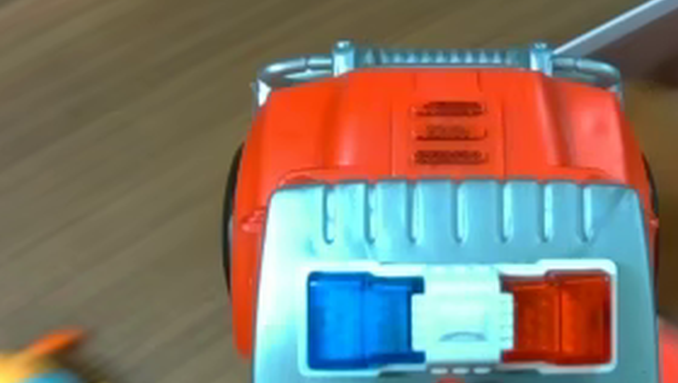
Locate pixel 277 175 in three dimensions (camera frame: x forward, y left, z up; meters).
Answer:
(0.090, 0.006, 0.002)

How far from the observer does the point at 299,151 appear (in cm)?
9.1

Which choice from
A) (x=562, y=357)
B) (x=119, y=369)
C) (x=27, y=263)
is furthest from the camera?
(x=27, y=263)

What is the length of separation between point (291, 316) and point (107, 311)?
0.31 metres

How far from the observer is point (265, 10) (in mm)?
435

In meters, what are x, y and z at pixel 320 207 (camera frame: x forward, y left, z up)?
(0.083, 0.002, -0.002)

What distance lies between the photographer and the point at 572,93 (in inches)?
3.59

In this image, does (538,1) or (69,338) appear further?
(538,1)

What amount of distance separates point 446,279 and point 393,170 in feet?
0.05

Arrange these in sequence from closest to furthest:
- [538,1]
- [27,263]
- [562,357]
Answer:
1. [562,357]
2. [27,263]
3. [538,1]

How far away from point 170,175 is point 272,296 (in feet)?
1.07

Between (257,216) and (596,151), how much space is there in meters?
0.04

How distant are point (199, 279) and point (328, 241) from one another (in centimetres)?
29.7

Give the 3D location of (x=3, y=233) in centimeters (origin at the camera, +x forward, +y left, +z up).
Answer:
(39.7, 15.4, -2.1)

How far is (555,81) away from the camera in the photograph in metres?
0.09

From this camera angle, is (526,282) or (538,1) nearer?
(526,282)

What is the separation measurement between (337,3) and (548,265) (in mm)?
370

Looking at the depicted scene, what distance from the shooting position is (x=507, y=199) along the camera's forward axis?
0.265ft

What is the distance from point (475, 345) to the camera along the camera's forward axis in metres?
0.08

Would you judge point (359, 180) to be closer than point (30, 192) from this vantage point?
Yes

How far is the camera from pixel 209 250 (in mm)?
377

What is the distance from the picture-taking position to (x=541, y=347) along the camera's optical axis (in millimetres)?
76

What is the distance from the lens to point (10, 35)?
1.478 feet
